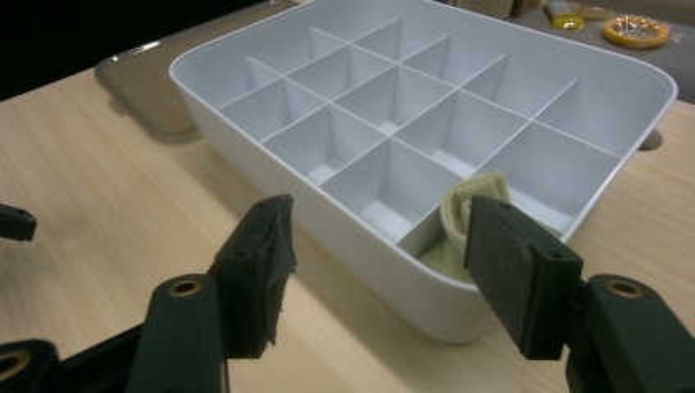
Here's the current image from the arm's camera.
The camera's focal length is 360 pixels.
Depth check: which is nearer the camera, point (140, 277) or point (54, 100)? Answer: point (140, 277)
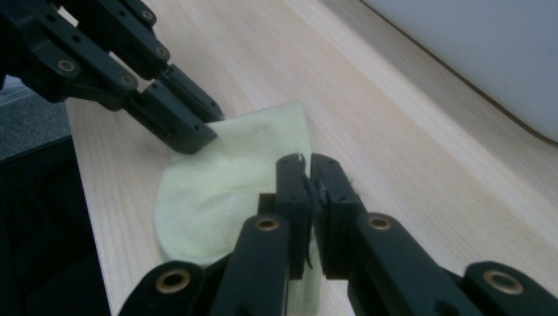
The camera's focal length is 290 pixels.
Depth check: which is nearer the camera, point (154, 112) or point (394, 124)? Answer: point (154, 112)
